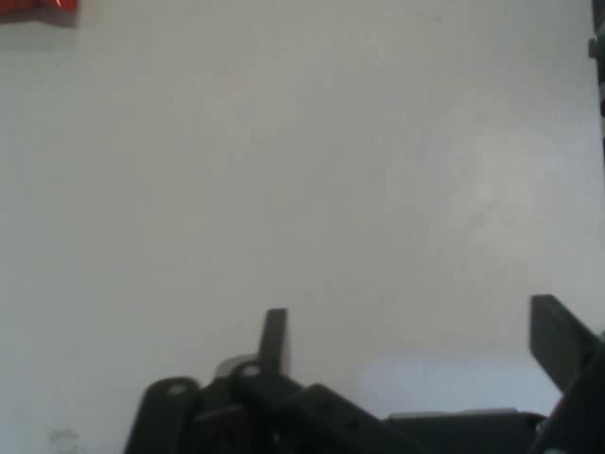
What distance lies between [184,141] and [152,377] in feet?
0.488

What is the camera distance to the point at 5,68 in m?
0.386

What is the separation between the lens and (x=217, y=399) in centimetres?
12.6

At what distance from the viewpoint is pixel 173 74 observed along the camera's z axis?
1.240 ft

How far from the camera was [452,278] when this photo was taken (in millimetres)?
346

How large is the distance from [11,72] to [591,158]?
37.7 cm

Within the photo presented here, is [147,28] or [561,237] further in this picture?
[147,28]

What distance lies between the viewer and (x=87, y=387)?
0.347m

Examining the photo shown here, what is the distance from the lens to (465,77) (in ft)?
1.201

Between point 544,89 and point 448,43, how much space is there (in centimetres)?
6.7

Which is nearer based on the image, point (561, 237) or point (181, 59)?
point (561, 237)

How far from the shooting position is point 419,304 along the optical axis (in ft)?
1.129

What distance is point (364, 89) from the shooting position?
36.9 centimetres

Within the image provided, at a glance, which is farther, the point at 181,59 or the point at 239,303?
the point at 181,59

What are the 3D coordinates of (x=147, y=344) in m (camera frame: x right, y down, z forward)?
(-0.094, 0.072, 0.350)

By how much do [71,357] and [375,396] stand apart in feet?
0.607

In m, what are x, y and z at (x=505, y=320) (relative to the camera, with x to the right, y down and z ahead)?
(0.119, 0.055, 0.340)

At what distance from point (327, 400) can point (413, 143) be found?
0.899 ft

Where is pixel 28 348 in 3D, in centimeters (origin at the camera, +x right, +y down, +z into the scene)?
(-16.8, 7.5, 35.3)

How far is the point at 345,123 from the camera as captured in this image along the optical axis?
0.366 metres

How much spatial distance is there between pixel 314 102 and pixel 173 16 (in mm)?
113
